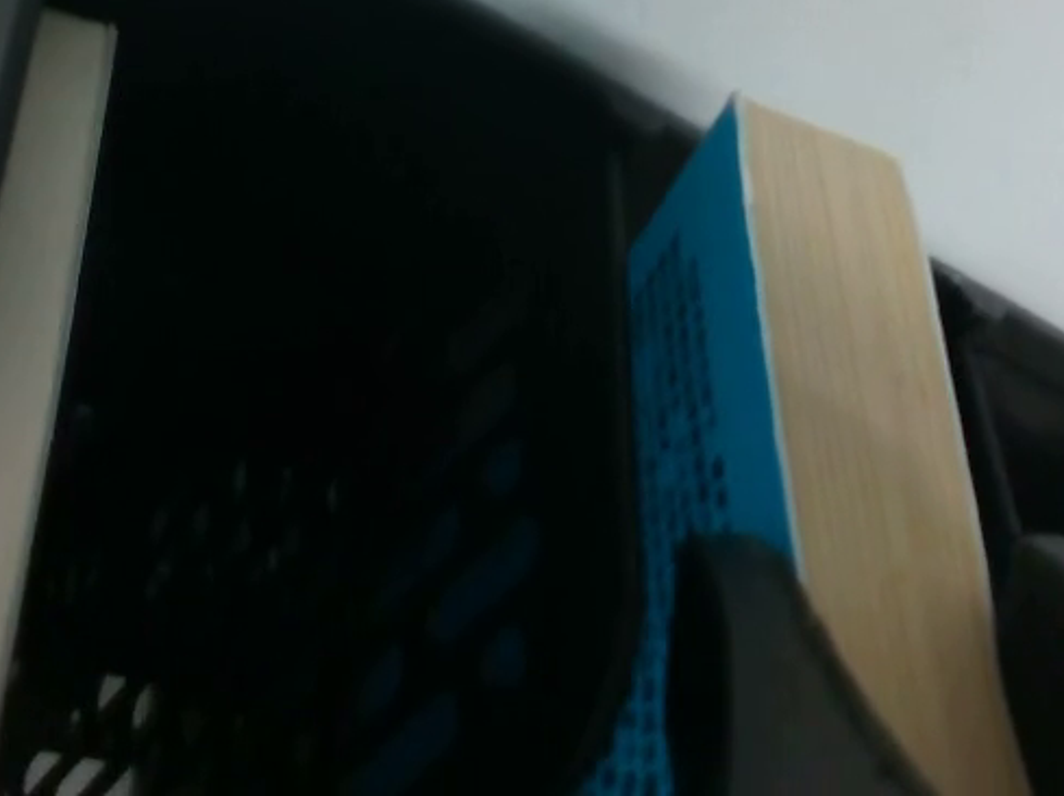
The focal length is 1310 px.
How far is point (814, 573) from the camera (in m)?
0.110
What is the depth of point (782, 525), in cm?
11.3
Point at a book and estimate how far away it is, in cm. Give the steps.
Position in the image: (795, 414)
Opposite edges: (641, 490), (960, 431)
Size in pixels = sqrt((960 - 641)**2 + (490 - 431)**2) = 324 px
True size ~ 3.1 cm
Distance = focal length * true size / size in pixels = 1310 * 3.1 / 324 = 12.5 cm
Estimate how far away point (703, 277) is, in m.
0.139
